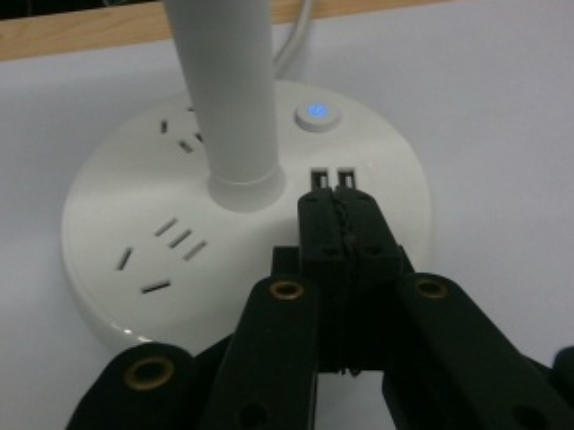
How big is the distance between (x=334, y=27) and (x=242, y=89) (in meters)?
0.180

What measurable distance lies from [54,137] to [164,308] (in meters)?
0.132

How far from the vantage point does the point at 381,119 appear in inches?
5.98

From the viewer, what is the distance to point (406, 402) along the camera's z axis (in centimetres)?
7.0

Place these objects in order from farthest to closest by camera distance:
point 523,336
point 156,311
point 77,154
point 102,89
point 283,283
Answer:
1. point 102,89
2. point 77,154
3. point 523,336
4. point 156,311
5. point 283,283

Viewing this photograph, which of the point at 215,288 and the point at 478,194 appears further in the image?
the point at 478,194

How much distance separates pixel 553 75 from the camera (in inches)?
8.47

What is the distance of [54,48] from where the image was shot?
0.283m

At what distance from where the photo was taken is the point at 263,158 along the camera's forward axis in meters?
0.117

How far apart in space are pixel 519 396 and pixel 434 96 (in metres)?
0.183

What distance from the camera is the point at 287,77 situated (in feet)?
0.722

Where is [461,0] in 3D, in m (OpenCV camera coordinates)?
(0.114, -0.140, 0.267)

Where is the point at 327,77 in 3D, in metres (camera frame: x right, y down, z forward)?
(0.021, -0.073, 0.219)

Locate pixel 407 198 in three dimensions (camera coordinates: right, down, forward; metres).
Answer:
(0.038, -0.005, 0.130)

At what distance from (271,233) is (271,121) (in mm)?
32

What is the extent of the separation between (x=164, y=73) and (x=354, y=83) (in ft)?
0.336

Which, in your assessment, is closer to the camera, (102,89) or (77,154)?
(77,154)

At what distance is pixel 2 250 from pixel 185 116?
85mm

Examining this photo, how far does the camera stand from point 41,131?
0.199 meters

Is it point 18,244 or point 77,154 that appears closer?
point 18,244

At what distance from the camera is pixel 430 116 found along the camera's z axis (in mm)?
198

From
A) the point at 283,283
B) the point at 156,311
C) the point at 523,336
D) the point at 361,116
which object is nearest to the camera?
the point at 283,283

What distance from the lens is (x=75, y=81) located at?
22.4cm
